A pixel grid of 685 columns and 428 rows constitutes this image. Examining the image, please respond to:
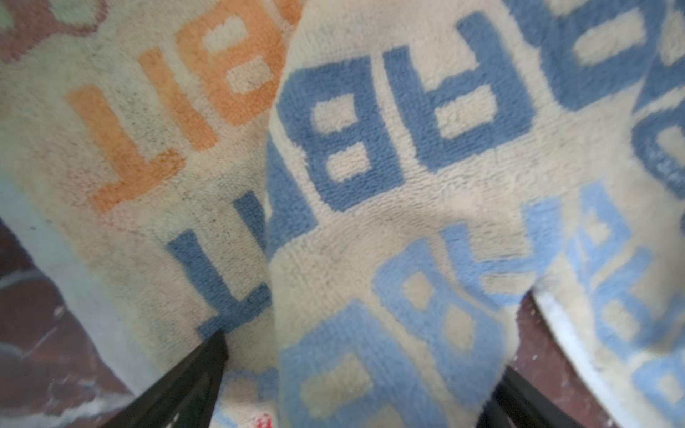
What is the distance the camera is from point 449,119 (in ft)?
0.257

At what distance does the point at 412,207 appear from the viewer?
0.083 metres

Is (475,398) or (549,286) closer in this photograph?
(475,398)

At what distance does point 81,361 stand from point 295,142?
119 mm

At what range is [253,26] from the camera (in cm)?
8.5

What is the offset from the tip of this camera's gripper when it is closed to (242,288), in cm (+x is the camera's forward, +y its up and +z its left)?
(0.1, 2.3, 3.8)

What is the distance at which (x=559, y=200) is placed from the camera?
0.271 feet

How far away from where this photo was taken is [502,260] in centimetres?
8.8

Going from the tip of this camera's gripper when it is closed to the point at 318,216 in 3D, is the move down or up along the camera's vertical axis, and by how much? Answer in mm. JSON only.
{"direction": "up", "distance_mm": 50}

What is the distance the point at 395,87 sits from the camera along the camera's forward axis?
78 millimetres

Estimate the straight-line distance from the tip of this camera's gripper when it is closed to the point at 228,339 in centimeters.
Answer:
4.5

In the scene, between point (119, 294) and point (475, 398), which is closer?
point (475, 398)

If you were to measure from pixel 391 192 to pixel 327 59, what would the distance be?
45 millimetres

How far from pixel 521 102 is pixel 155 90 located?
12.4 cm

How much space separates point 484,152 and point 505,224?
0.025 meters

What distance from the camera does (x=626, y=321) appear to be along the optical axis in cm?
10.4

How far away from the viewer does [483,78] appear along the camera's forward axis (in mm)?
77

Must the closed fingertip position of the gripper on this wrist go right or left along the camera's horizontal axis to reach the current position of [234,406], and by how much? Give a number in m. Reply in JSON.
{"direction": "left", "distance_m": 0.043}

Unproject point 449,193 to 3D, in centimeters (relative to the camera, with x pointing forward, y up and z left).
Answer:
(8.2, 0.6, -3.7)

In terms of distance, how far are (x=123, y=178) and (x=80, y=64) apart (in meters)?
0.039

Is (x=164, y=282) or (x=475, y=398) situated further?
(x=164, y=282)

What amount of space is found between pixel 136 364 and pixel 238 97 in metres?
0.106

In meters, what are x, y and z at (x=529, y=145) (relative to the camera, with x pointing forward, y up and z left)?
(0.078, 0.021, -0.061)

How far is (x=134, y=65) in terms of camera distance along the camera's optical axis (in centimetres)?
8.5

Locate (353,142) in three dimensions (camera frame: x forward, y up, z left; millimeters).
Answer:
(79, 22, -4)
